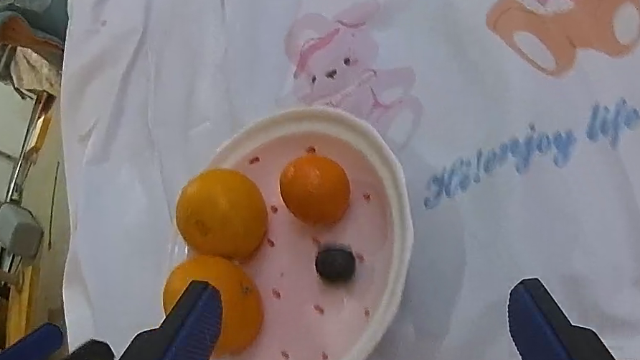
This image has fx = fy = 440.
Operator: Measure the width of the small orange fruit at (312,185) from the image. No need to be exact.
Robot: 4 cm
